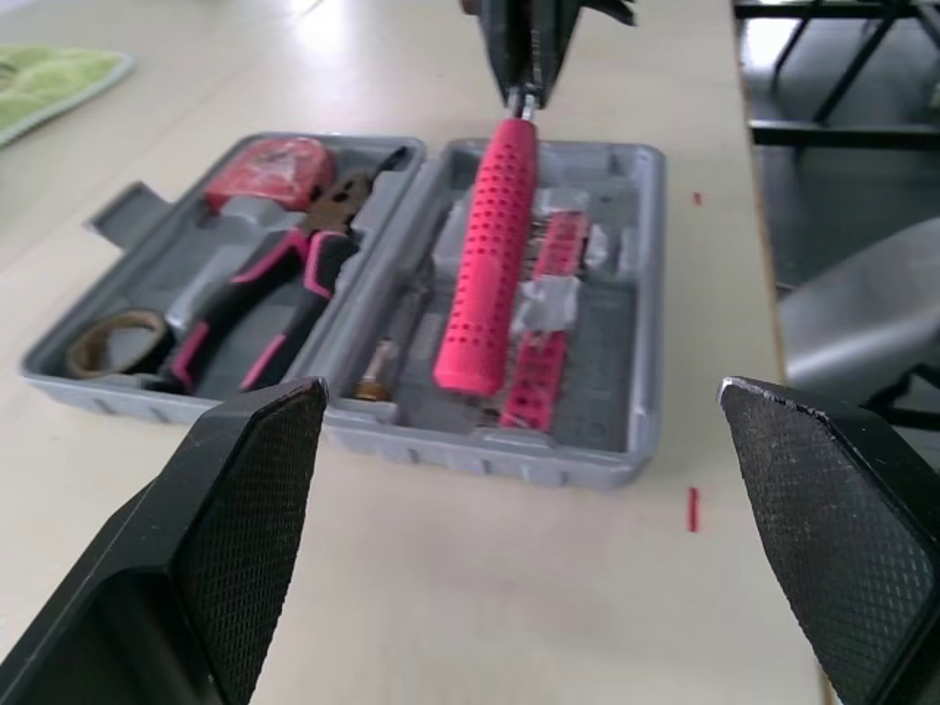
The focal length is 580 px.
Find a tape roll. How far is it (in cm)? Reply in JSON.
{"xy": [110, 342], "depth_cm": 24.0}
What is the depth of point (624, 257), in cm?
24.6
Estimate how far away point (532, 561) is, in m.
0.174
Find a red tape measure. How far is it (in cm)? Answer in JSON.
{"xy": [269, 166], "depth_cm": 31.1}
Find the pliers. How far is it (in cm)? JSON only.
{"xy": [281, 281], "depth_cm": 26.0}
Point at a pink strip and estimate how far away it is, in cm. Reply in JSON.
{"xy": [535, 345], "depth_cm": 21.3}
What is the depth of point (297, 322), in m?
0.233
